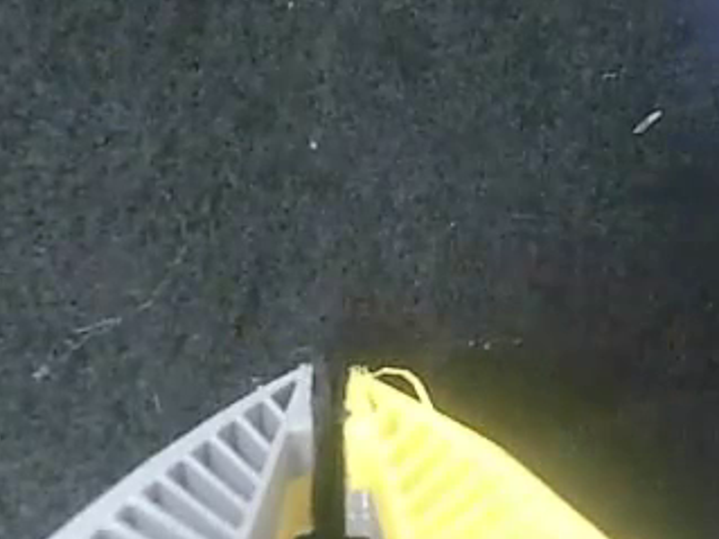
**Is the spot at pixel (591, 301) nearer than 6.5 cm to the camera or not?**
no

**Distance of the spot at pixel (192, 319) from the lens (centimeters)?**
14.5

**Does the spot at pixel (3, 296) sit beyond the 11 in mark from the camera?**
no

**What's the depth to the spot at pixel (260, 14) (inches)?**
5.7

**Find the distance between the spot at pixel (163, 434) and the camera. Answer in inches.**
5.7

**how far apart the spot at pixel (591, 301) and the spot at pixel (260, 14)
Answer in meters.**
0.061

